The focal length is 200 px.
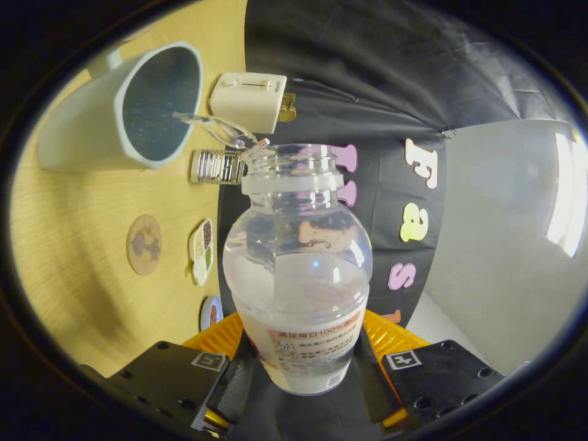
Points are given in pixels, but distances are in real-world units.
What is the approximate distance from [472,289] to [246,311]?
6.787 ft

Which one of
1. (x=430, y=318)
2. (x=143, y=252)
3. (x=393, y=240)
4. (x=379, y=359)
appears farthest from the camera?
(x=430, y=318)

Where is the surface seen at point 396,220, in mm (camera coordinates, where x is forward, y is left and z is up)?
(995, -557, 6)

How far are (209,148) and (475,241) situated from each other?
1893 mm

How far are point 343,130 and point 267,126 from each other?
1.810 ft

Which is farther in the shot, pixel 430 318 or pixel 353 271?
pixel 430 318

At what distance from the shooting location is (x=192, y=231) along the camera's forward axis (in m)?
0.371

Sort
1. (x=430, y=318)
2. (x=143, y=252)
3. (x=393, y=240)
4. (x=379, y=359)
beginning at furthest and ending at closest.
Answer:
(x=430, y=318), (x=393, y=240), (x=143, y=252), (x=379, y=359)

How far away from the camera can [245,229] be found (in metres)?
0.082

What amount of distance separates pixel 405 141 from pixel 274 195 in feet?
4.007

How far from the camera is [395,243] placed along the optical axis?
3.325ft

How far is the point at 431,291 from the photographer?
1682 mm

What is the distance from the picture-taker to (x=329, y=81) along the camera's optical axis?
72.7 centimetres

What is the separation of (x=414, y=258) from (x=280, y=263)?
1306 mm

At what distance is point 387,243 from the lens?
3.263 ft

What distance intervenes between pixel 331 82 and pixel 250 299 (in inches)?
41.79

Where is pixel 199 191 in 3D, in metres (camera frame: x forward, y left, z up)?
(0.398, 0.205, 0.073)

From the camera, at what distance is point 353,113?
33.75 inches

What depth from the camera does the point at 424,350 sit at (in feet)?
0.183

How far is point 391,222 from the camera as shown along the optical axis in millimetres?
986

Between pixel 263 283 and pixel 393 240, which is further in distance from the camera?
pixel 393 240

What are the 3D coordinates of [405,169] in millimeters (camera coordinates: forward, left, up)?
(978, -621, 340)
